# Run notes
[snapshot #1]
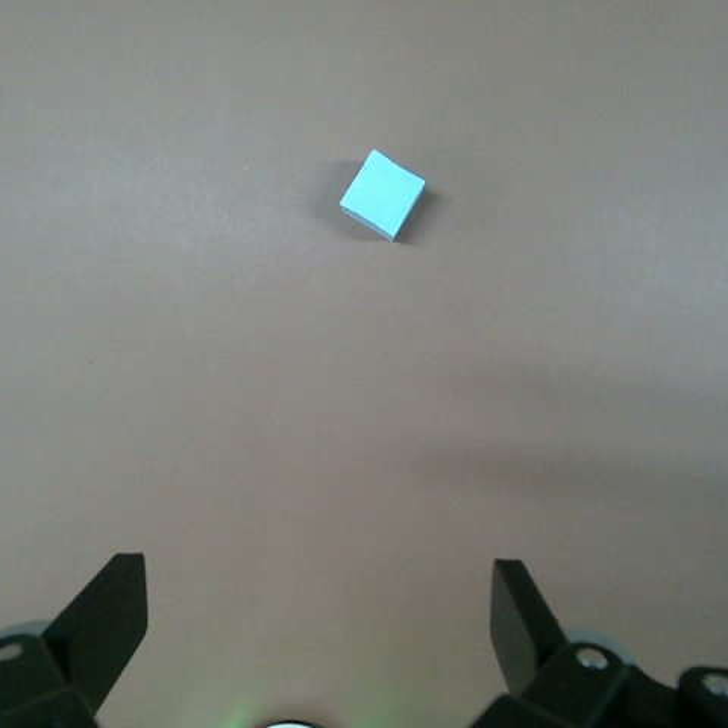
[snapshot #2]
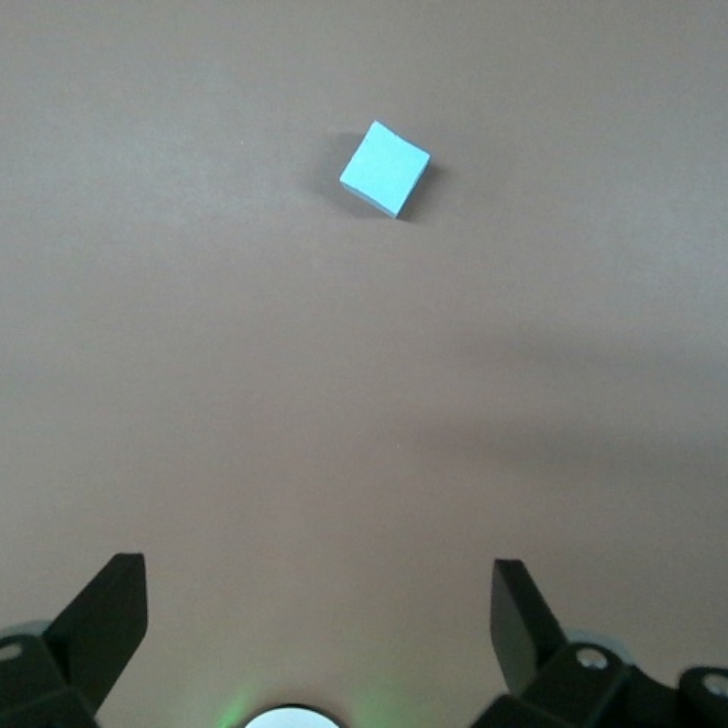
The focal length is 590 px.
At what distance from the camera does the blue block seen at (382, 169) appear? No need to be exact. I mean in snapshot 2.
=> Around 20 inches
